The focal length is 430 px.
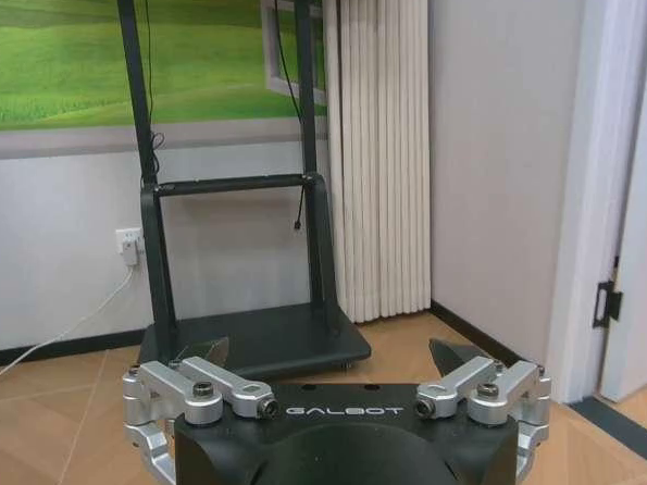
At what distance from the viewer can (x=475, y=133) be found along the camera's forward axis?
1.36m

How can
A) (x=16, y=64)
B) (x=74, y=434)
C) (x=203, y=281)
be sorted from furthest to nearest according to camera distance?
(x=203, y=281), (x=16, y=64), (x=74, y=434)

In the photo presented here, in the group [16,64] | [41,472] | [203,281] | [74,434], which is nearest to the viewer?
[41,472]

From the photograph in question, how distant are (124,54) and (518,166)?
4.067 feet

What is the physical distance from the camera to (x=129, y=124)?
1.37 meters

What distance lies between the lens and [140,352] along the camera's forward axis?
1.32 m

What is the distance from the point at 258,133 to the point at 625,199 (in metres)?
1.10

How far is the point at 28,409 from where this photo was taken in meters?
1.19

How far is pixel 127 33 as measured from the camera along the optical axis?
1206mm

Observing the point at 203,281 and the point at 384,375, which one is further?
the point at 203,281

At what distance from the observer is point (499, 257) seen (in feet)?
4.35

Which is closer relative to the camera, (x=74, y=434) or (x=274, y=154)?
(x=74, y=434)

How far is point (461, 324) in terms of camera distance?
154.4 cm

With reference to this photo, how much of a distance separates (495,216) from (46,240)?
1.45 metres

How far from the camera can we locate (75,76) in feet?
4.25

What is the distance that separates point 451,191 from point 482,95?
1.119 ft

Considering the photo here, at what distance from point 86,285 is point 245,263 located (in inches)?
21.96

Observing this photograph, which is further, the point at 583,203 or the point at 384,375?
the point at 384,375

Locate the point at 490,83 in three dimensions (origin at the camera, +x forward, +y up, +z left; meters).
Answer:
(1.266, 0.468, -0.491)

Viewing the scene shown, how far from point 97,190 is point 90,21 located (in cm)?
52.0

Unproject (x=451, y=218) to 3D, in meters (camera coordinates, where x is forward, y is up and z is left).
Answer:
(1.533, 0.086, -0.456)

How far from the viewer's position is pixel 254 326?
147.8 cm

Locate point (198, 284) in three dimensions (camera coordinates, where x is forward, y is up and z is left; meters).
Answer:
(1.569, -0.157, 0.466)
